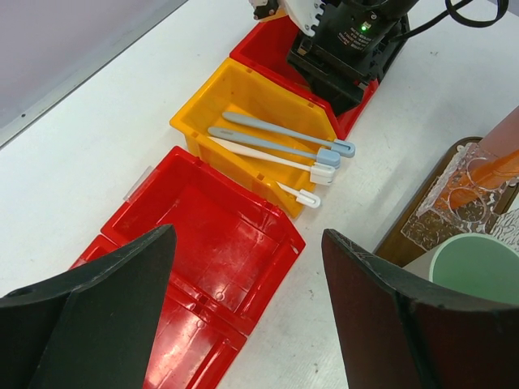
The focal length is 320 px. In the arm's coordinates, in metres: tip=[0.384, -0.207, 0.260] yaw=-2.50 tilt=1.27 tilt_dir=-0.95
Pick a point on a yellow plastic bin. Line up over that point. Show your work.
Yellow plastic bin: pixel (237, 89)
Where the gripper would land: (243, 290)
Offset right in the image ≈ -0.015 m
Offset up in the image ≈ 0.257 m
Image right, in the arm's axes = (cos(yaw), sin(yaw)) = (cos(-2.50), sin(-2.50)) = (-0.801, -0.598)
Image up, in the arm's axes = (-sin(yaw), cos(yaw)) = (0.598, -0.801)
Move = offset right · image right + offset up · image up = -0.015 · (-0.801, -0.598) + 0.257 · (0.598, -0.801) = (0.166, -0.197) m
New position = tip + move = (0.384, -0.207) + (0.166, -0.197) = (0.550, -0.404) m
Distance to move = √(0.166² + (-0.197)²) = 0.258 m
Lined up already (within 0.02 m)? 0.258 ≥ 0.02, so no
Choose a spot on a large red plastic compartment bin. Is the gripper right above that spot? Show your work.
Large red plastic compartment bin: pixel (263, 49)
Where the gripper would land: (243, 290)
Offset right in the image ≈ 0.021 m
Offset up in the image ≈ 0.332 m
Image right, in the arm's axes = (cos(yaw), sin(yaw)) = (cos(-2.50), sin(-2.50)) = (-0.801, -0.598)
Image up, in the arm's axes = (-sin(yaw), cos(yaw)) = (0.598, -0.801)
Move = offset right · image right + offset up · image up = 0.021 · (-0.801, -0.598) + 0.332 · (0.598, -0.801) = (0.182, -0.278) m
New position = tip + move = (0.384, -0.207) + (0.182, -0.278) = (0.566, -0.485) m
Distance to move = √(0.182² + (-0.278)²) = 0.332 m
Lined up (within 0.02 m)? 0.332 ≥ 0.02, so no
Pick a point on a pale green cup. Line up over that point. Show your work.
Pale green cup: pixel (471, 263)
Where the gripper would land: (243, 290)
Offset right in the image ≈ 0.203 m
Offset up in the image ≈ 0.014 m
Image right, in the arm's axes = (cos(yaw), sin(yaw)) = (cos(-2.50), sin(-2.50)) = (-0.801, -0.598)
Image up, in the arm's axes = (-sin(yaw), cos(yaw)) = (0.598, -0.801)
Move = offset right · image right + offset up · image up = 0.203 · (-0.801, -0.598) + 0.014 · (0.598, -0.801) = (-0.154, -0.133) m
New position = tip + move = (0.384, -0.207) + (-0.154, -0.133) = (0.230, -0.340) m
Distance to move = √((-0.154)² + (-0.133)²) = 0.203 m
Lined up already (within 0.02 m)? 0.203 ≥ 0.02, so no
